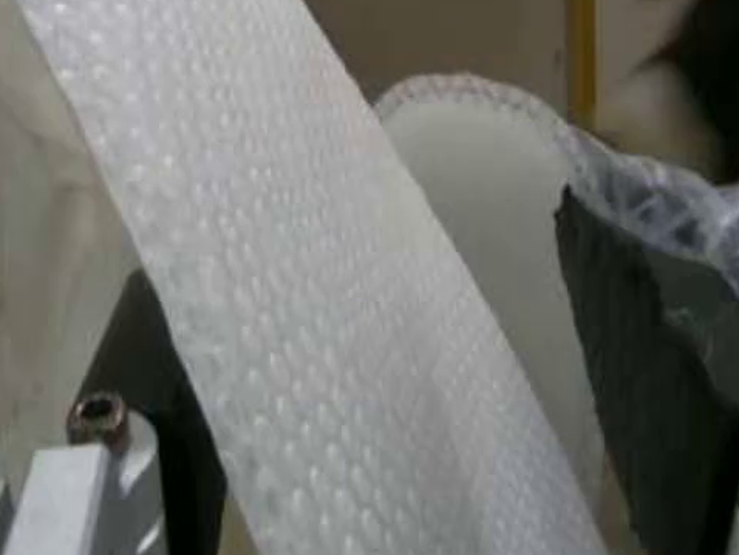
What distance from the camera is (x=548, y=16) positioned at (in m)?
1.70

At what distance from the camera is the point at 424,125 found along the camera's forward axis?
22.0 centimetres

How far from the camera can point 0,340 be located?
0.17m

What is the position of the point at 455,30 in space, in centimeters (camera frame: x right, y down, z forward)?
(19.6, -42.7, 174.0)

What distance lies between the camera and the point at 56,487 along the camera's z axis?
0.07 m

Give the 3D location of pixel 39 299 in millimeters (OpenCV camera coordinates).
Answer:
(-73, 4, 165)

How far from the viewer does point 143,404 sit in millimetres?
89

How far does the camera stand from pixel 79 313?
0.525ft

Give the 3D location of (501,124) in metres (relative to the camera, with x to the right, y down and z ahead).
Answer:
(0.037, -0.032, 0.211)

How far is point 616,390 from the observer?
4.46 inches

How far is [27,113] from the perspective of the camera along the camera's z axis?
0.538ft

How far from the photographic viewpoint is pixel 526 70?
1.73m
